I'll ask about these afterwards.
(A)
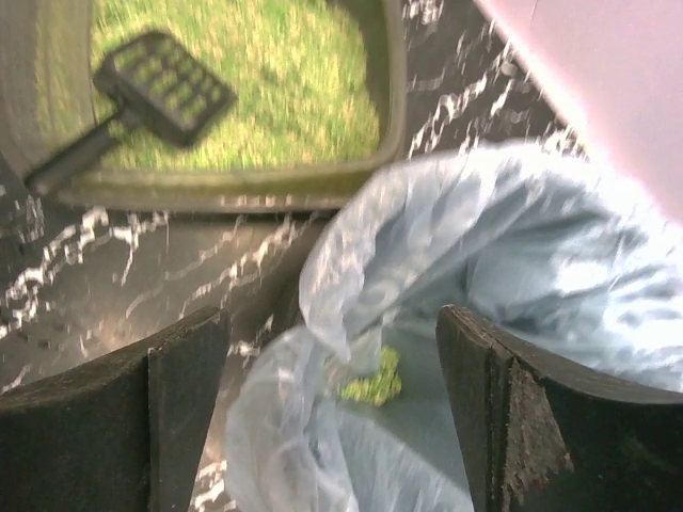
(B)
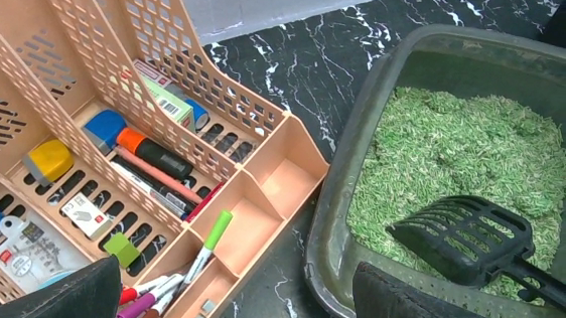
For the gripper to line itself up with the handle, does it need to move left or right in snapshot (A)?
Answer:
left
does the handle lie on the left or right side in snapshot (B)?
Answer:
right
